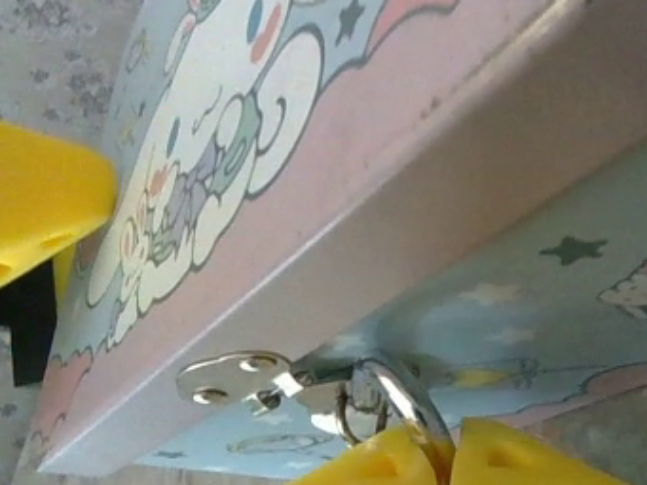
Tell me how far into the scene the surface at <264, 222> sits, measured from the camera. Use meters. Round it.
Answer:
0.08 m
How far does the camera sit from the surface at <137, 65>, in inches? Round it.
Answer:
7 in
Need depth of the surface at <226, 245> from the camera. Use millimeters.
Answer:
91 mm
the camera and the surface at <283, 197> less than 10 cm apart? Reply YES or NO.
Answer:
YES
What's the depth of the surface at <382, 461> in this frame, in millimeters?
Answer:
84 mm
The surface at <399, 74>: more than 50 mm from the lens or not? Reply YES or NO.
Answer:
YES
